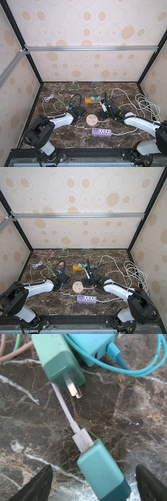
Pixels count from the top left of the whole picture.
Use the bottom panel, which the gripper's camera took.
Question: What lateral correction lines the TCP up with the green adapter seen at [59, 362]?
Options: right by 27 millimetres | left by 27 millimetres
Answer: left by 27 millimetres

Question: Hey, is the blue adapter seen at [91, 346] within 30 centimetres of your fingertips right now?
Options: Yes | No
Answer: Yes

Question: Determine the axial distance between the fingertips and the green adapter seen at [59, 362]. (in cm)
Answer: 2.6 centimetres

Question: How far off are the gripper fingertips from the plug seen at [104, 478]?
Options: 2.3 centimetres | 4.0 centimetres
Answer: 2.3 centimetres

